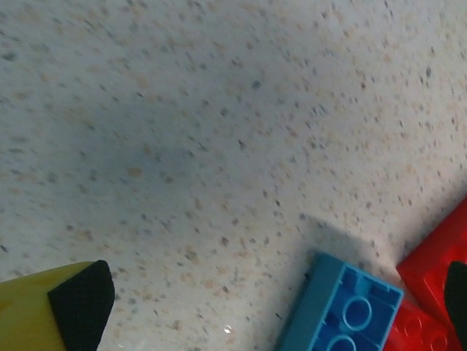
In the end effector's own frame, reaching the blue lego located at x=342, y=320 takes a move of 0.025 m right, 0.048 m down and 0.026 m forward.
